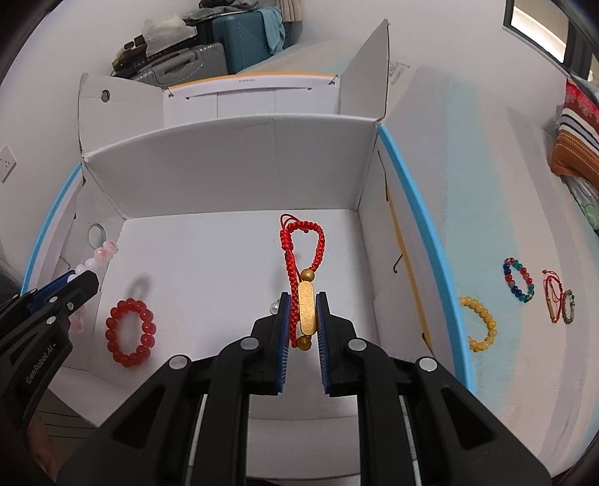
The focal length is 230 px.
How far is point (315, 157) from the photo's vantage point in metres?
0.21

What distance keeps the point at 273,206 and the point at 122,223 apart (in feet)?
0.74

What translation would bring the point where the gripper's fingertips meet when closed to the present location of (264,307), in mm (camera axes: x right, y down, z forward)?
(-39, 22, 75)

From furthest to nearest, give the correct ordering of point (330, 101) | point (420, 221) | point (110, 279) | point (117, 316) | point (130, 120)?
point (330, 101) → point (130, 120) → point (110, 279) → point (117, 316) → point (420, 221)

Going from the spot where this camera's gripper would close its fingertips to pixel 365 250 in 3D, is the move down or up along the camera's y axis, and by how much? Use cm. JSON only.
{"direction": "up", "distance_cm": 2.9}

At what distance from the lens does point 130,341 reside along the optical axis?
0.567 feet

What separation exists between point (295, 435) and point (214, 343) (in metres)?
0.11

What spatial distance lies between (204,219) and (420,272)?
237 mm

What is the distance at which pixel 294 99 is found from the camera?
352 millimetres

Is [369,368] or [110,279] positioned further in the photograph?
[110,279]

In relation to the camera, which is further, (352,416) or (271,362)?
(352,416)

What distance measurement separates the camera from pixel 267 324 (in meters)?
0.09

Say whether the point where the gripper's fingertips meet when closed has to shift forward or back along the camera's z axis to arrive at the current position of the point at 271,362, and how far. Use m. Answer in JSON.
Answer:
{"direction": "back", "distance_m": 0.059}

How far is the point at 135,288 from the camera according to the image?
0.680ft

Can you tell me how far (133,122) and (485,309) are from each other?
546mm

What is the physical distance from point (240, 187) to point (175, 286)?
0.13 metres

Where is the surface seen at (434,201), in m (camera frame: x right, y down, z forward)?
(0.181, -0.059, 0.286)

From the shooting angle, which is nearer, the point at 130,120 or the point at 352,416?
the point at 352,416

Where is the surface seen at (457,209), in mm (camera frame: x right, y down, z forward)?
(220, -50, 281)

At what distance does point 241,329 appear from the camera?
0.19 metres

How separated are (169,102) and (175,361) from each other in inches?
18.40

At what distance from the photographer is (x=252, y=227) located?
0.25 m

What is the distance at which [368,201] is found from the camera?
0.23m

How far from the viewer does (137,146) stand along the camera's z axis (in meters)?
0.17

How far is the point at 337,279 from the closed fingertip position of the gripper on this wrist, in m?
0.10

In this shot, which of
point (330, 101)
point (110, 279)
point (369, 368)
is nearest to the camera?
point (369, 368)

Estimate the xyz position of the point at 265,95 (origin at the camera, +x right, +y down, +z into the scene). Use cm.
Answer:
(-7.1, -26.3, 34.6)
